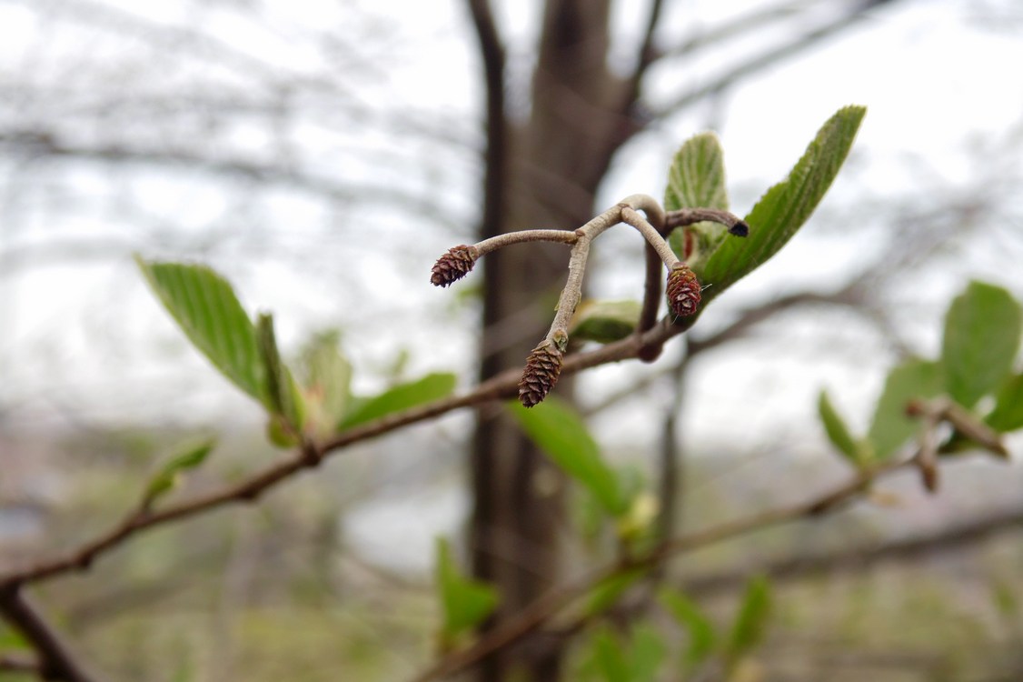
1. Please tell me the depth of the serrated leaf at (784, 205) as seen from the camera.
a: 18 cm b: 40 cm
a
2. The serrated leaf at (784, 205) to the spot at (331, 373), how far?
a: 13 cm b: 49 cm c: 26 cm d: 95 cm
a
3. From the camera's point of view, how much farther is the spot at (327, 385) than the small alder cone at (539, 374)?
a: 12 cm b: 19 cm
a
4. how far is the small alder cone at (539, 374) from the spot at (678, 174) in real life
a: 2 cm b: 1 cm c: 3 cm d: 7 cm
d
5. Give the depth of the spot at (331, 373) relative to the camera.
a: 14 cm b: 7 cm c: 26 cm d: 4 cm
c
6. Find the depth of the spot at (678, 174).
a: 38 cm b: 20 cm
b
